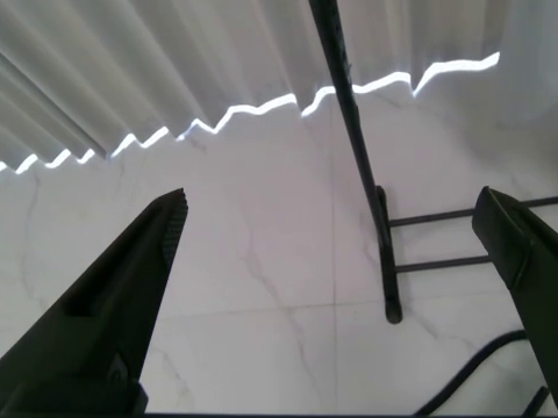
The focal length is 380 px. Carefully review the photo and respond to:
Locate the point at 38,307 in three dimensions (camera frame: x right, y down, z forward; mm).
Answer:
(-817, 336, 1322)

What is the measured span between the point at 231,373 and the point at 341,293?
0.352 m

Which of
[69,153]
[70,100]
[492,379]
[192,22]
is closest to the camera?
[492,379]

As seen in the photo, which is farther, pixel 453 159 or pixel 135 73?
pixel 135 73

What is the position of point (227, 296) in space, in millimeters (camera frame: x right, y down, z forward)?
(-149, 257, 1112)

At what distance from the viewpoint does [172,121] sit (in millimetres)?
1514

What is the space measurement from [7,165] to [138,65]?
0.965 metres

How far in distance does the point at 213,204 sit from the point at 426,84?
0.856 m

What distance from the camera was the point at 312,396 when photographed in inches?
34.99

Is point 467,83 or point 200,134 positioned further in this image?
point 200,134

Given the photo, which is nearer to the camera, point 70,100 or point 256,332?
point 256,332

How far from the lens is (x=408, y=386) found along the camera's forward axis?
0.833m

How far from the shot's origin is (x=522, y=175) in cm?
101.4

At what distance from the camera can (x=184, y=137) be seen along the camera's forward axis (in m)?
1.555

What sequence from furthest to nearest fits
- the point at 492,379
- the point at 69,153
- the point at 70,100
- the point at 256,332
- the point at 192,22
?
1. the point at 69,153
2. the point at 70,100
3. the point at 192,22
4. the point at 256,332
5. the point at 492,379

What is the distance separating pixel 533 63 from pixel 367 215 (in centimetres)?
58.7

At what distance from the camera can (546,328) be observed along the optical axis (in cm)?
14.8

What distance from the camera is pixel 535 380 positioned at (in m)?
0.757

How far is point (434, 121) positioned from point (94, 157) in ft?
4.565

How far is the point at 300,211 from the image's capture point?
1195 mm

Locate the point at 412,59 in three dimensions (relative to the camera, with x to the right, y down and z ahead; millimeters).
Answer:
(445, -498, 1234)

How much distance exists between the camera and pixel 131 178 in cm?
153.7

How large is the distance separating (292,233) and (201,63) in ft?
2.270
